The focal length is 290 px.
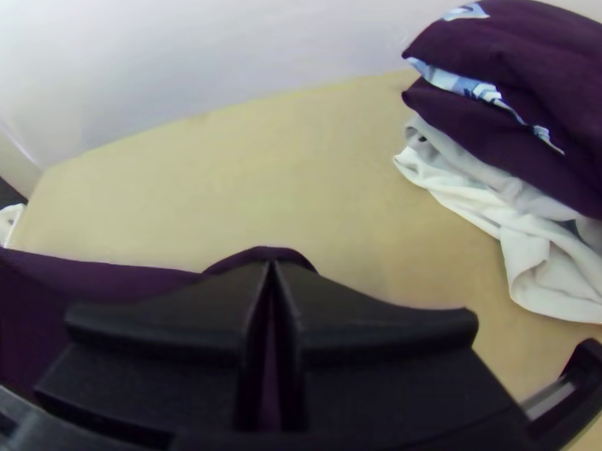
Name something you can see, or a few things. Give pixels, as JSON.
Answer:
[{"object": "fabric", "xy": [95, 281]}]

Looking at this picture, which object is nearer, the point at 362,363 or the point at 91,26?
the point at 362,363

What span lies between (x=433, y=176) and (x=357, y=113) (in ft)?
0.452

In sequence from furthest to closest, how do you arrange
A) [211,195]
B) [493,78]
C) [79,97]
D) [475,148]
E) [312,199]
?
[79,97], [211,195], [312,199], [475,148], [493,78]

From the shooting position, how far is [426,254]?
0.225 m

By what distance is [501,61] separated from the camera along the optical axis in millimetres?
126

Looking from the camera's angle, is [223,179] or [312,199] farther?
[223,179]

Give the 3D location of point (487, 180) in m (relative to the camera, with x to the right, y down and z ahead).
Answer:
(0.145, -0.030, 0.192)

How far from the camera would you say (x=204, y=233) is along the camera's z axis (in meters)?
0.304

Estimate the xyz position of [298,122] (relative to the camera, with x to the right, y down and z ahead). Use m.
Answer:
(-0.003, -0.126, 0.346)

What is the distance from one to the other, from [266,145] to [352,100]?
12.2 centimetres

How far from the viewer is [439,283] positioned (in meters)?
0.211

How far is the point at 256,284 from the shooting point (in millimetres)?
73

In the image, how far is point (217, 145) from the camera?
0.374 m

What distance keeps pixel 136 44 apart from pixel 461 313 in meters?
0.618

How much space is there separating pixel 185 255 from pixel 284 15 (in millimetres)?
390

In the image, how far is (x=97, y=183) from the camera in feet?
1.434

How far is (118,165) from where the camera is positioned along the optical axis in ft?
1.441
